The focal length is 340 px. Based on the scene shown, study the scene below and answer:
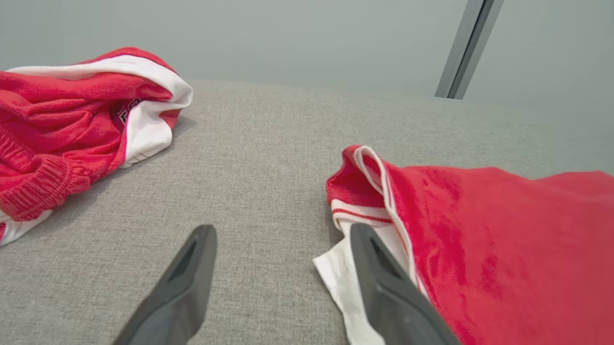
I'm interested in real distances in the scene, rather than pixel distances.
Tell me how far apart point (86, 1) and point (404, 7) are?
588 millimetres

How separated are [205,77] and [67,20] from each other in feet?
0.899

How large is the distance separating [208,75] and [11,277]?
23.73 inches

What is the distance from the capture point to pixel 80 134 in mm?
223

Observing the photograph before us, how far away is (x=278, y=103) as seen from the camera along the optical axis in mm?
365

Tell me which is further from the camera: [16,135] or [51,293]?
[16,135]

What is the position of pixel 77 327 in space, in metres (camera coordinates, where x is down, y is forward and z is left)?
(0.073, 0.145, 0.109)

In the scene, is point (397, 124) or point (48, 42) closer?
point (397, 124)

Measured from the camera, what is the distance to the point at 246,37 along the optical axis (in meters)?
0.673

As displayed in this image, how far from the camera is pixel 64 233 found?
18.8cm

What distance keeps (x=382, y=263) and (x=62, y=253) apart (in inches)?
7.16

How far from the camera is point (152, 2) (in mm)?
631

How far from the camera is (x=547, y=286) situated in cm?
16.8

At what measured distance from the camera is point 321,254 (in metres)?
0.192

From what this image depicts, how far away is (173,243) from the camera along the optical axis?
0.189 metres

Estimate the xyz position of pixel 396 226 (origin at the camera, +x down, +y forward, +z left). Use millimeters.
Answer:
(29, 176, -47)

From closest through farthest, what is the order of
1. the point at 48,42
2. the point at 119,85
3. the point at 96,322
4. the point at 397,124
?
1. the point at 96,322
2. the point at 119,85
3. the point at 397,124
4. the point at 48,42

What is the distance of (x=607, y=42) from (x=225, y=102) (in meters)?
0.788

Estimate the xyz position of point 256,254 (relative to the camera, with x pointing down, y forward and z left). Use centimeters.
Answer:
(4.8, 18.8, 2.9)

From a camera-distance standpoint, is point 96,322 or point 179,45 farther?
point 179,45

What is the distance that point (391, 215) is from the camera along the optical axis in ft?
0.557

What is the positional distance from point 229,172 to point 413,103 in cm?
25.3

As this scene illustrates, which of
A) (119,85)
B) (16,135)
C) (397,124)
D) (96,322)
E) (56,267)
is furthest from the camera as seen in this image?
(397,124)
